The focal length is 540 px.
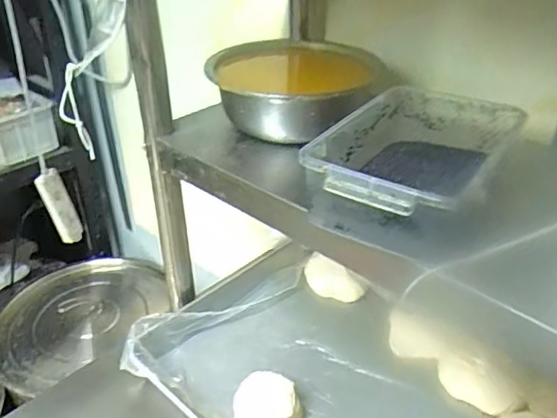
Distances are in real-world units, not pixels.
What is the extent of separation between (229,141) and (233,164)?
26 millimetres

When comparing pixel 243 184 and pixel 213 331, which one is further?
pixel 213 331

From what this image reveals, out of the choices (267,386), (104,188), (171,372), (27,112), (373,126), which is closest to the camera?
(373,126)

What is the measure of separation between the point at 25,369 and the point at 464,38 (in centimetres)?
116.2

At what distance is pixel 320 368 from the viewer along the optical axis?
704 millimetres

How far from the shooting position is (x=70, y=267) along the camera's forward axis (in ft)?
5.009

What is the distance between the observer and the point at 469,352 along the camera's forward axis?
67.3cm

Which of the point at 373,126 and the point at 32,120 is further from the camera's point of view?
the point at 32,120

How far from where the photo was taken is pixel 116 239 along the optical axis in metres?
1.688

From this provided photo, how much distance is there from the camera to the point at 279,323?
76.9 centimetres

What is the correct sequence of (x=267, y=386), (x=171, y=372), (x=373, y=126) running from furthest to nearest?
(x=171, y=372) > (x=267, y=386) > (x=373, y=126)

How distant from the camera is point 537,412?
24.07 inches

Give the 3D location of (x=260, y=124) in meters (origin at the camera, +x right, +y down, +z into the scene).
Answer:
(-0.020, -0.091, 0.580)

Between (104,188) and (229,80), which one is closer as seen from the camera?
(229,80)

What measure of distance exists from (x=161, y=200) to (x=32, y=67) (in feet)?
4.131

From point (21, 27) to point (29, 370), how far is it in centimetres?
88.7

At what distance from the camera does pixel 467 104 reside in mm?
531

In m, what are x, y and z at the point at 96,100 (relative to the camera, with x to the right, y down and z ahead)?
(-0.491, -0.292, 1.446)

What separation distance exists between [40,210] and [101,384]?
0.909 meters

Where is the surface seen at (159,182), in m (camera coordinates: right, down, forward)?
(-0.145, -0.032, 0.656)

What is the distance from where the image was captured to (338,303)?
2.664ft

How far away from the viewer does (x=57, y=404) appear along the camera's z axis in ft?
2.292

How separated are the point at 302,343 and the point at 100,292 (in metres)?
0.887
